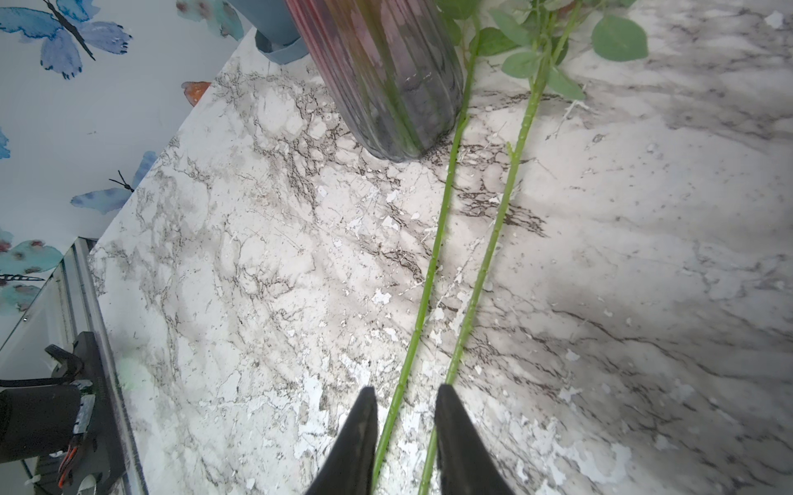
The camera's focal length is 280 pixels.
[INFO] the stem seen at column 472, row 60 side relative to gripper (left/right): right
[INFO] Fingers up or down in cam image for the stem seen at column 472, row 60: up
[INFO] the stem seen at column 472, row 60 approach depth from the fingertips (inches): 9.0
